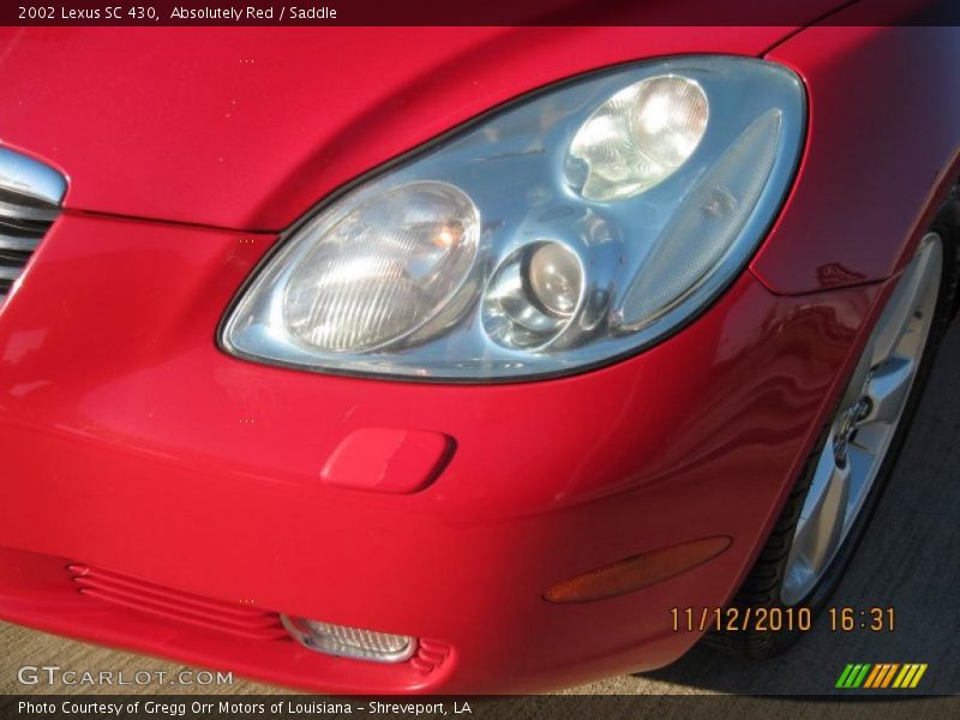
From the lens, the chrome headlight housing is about 1.50 m away.
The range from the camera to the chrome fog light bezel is 1.64 m.
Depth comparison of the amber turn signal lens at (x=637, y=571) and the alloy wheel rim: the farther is the alloy wheel rim.
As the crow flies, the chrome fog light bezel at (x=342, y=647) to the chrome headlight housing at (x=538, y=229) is 0.46 m.
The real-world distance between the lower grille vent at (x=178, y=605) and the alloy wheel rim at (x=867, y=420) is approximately 0.92 m.
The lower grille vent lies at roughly 1.63 m from the camera.
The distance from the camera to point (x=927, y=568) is 2.12 m.
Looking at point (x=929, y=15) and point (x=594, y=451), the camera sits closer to point (x=594, y=451).
